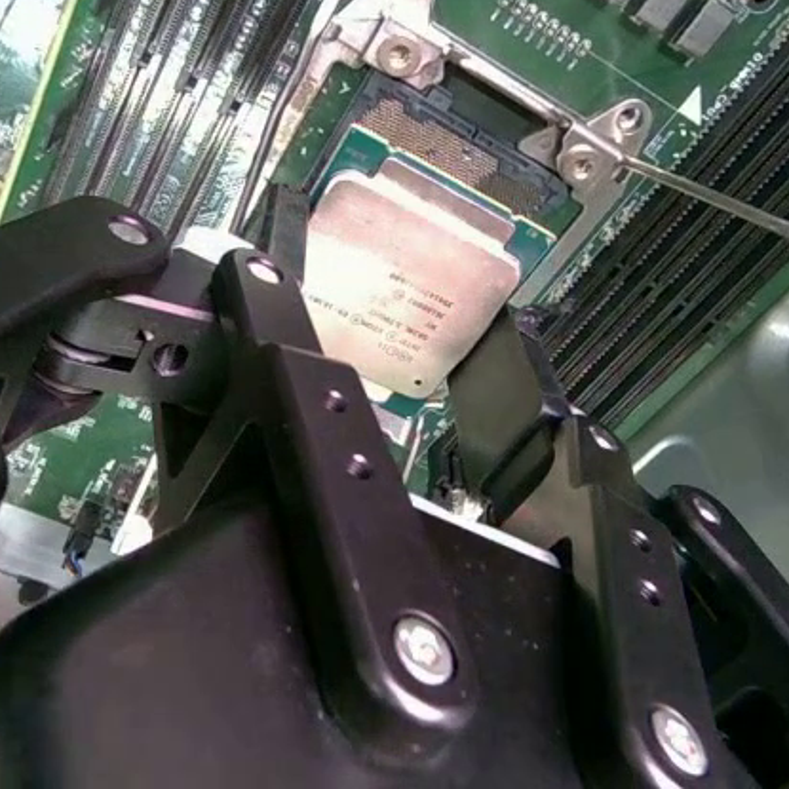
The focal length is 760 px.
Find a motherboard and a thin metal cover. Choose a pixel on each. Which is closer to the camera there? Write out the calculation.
Motherboard: at (63, 37), depth ≈ 12.4 cm
Thin metal cover: at (409, 284), depth ≈ 14.5 cm
Comparison: 12.4 < 14.5
Closer to the camera: motherboard
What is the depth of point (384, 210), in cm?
13.7
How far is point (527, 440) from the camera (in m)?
0.126
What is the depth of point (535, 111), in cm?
15.3
